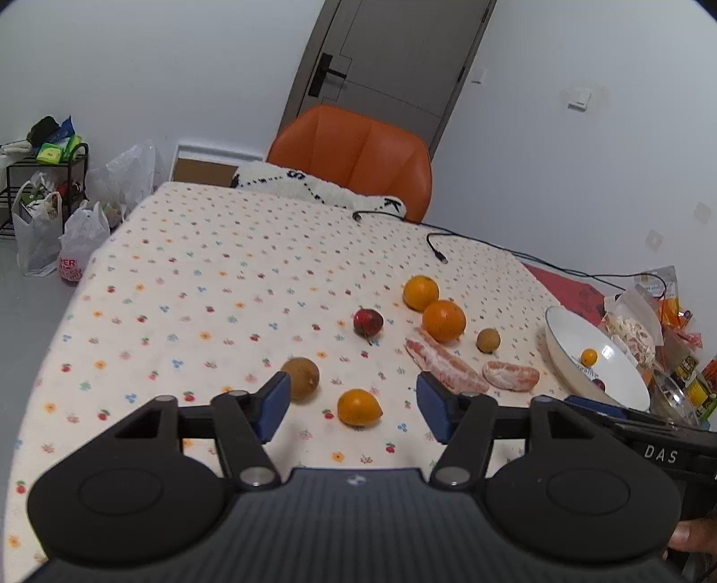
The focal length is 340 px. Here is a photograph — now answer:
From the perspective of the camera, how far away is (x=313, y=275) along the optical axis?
1.146 ft

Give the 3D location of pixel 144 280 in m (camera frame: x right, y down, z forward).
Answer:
(-0.183, -0.017, 0.247)

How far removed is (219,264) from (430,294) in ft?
0.718

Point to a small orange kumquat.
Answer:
(358,406)

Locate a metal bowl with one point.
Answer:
(672,394)

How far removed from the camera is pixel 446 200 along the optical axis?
1.689 m

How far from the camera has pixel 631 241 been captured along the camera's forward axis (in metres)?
0.790

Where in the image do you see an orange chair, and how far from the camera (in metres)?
(354,157), 0.945 metres

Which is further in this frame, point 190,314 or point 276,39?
point 276,39

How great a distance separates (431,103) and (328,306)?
69.83 inches

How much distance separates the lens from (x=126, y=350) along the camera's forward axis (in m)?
0.186

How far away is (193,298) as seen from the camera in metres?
0.253

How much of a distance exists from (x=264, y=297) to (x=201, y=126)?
5.015ft

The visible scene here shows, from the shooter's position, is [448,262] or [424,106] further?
[424,106]

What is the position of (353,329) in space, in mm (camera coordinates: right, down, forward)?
(-2, 27, 296)

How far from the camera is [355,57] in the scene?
1.359 meters

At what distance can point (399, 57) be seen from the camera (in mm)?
1408

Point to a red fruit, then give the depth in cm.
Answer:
(368, 321), 28.2 cm

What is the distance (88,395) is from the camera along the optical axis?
0.481ft

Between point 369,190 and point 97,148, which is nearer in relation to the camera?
point 369,190

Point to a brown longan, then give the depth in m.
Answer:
[301, 377], 0.202 m

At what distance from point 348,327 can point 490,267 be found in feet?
1.275

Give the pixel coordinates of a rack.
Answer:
(69, 187)
